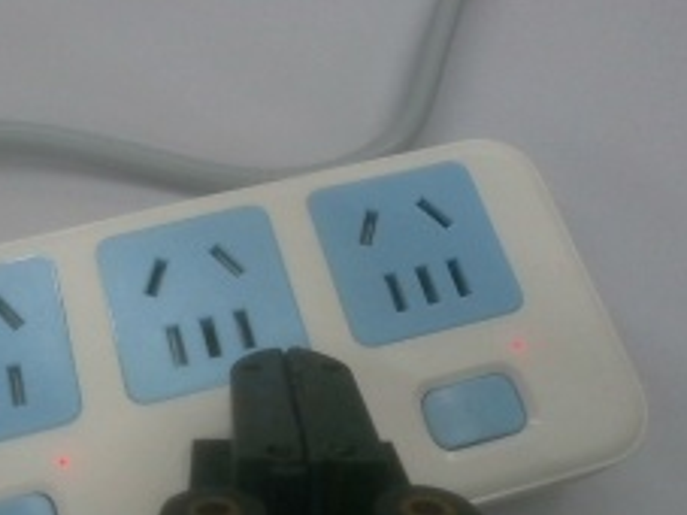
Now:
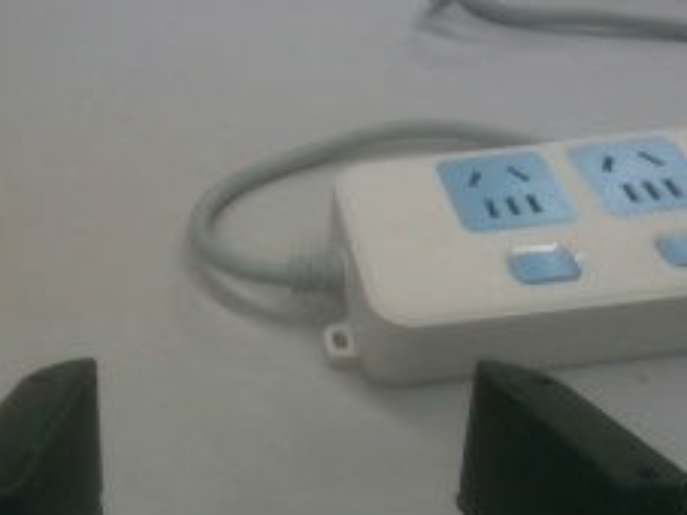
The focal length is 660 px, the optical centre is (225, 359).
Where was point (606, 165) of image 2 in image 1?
[154, 279]
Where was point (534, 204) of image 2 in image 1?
[17, 385]
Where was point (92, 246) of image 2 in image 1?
out of view
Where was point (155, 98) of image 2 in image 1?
out of view
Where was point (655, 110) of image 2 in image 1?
[331, 61]
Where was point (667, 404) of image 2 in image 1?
out of view
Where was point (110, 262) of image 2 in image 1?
out of view
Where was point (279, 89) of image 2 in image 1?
out of view
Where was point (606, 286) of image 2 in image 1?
out of view
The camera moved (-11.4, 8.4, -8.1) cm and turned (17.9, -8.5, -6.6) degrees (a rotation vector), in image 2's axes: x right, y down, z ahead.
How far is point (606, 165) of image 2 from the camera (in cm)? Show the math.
In image 1: (154, 279)
Lens distortion: small
With the camera's turn undone = (154, 279) rotated by (-17.9, 8.5, 6.6) degrees = (250, 485)
Shift in x = 250 − 606 = -356 px
Pixels from centre = 250 − 225 = 25 px
Depth = (focal length × move right − pixels from centre × move ahead) ÷ shift = (660 × (-11.4) − 25 × (-8.1)) ÷ (-356) = (-7524 − (-202.5)) ÷ (-356) = -7321.5 ÷ (-356) = 20.6 cm
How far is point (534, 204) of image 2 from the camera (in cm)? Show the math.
In image 1: (17, 385)
Lens distortion: small
With the camera's turn undone = (17, 385) rotated by (-17.9, 8.5, 6.6) degrees = (99, 576)
Shift in x = 99 − 534 = -435 px
Pixels from centre = 99 − 225 = -126 px
Depth = (focal length × move right − pixels from centre × move ahead) ÷ shift = (660 × (-11.4) − (-126) × (-8.1)) ÷ (-435) = (-7524 − 1020.6) ÷ (-435) = -8544.6 ÷ (-435) = 19.6 cm
